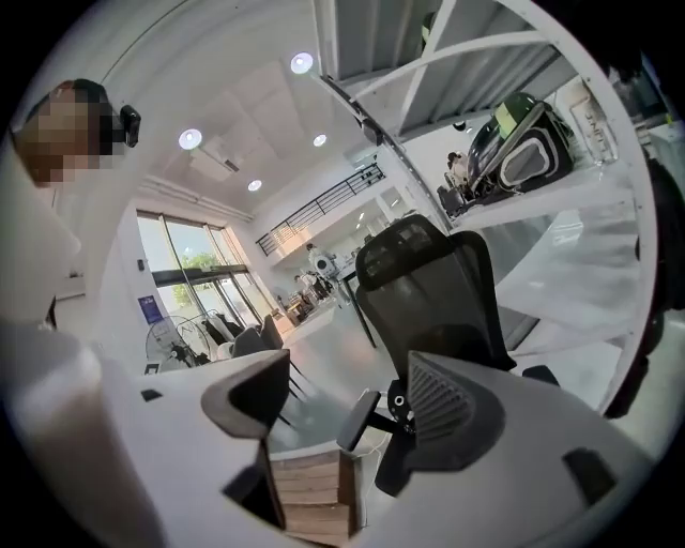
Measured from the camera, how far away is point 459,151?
2.576 meters

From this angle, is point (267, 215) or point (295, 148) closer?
point (295, 148)

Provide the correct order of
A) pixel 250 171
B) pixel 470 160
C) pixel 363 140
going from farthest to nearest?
pixel 363 140, pixel 250 171, pixel 470 160

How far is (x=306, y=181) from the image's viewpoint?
5804 millimetres

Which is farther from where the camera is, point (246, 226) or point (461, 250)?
point (246, 226)

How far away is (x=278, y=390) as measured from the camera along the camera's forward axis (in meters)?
0.087

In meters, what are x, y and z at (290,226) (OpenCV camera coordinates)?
(-2.188, -1.922, 6.109)

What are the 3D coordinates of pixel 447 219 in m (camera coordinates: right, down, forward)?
(0.391, -0.210, 0.543)

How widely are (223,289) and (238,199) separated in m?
3.366

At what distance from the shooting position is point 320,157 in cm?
557.6

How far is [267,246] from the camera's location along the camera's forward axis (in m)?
6.200

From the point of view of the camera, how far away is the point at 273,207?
5.954 meters

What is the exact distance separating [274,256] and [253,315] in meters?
2.748

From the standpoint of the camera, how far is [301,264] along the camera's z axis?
252.83 inches

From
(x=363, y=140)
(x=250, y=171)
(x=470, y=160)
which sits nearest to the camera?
(x=470, y=160)

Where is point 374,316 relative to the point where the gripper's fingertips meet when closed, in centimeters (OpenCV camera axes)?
(13.1, 12.9, 58.1)

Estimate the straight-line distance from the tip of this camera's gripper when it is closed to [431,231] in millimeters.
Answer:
468

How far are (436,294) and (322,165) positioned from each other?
6929 mm

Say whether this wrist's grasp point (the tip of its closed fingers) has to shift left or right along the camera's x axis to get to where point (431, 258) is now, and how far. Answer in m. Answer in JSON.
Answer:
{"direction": "right", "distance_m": 0.295}

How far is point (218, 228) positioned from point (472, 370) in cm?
688.4

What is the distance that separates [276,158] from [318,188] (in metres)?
1.927

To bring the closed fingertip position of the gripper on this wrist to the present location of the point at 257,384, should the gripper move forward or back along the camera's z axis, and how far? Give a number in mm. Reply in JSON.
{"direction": "back", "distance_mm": 36}

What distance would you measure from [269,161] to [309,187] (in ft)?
6.125

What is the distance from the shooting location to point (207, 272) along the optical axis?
3433 millimetres

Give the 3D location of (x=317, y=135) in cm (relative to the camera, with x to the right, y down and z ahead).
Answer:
(-95.6, -471.6, 444.3)

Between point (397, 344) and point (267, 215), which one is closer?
point (397, 344)

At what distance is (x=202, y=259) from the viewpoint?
11.564 feet
